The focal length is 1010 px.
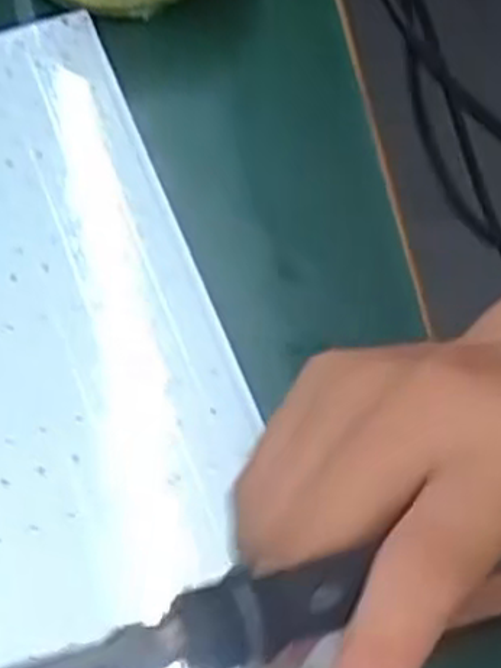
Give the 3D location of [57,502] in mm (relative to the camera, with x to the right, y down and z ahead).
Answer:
(-63, 55, 325)

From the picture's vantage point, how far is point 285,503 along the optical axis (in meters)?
0.252

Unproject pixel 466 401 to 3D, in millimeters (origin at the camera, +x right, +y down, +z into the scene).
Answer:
(52, 16, 241)

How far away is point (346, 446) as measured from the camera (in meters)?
0.247

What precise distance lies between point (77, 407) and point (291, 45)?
192 mm

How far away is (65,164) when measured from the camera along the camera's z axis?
39.7cm

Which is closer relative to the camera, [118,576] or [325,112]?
[118,576]

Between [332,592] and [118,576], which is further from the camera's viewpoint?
[118,576]

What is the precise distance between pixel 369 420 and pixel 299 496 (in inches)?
1.03

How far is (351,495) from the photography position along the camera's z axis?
0.236m

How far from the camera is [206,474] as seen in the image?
1.071 ft

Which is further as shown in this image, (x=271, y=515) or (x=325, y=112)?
(x=325, y=112)

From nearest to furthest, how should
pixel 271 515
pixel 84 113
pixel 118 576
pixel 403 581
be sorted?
pixel 403 581
pixel 271 515
pixel 118 576
pixel 84 113

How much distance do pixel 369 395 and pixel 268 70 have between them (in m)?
0.224

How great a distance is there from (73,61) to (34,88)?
2.1 cm

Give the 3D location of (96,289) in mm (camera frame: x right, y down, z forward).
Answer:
(-54, -14, 364)

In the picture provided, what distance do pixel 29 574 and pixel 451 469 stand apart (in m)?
0.151

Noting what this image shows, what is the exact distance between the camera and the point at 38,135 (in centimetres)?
40.3

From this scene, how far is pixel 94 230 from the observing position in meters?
0.376

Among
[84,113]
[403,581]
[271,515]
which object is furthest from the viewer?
[84,113]

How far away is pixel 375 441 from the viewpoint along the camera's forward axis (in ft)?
0.793

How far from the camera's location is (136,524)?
0.320 meters

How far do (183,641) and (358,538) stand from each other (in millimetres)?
49
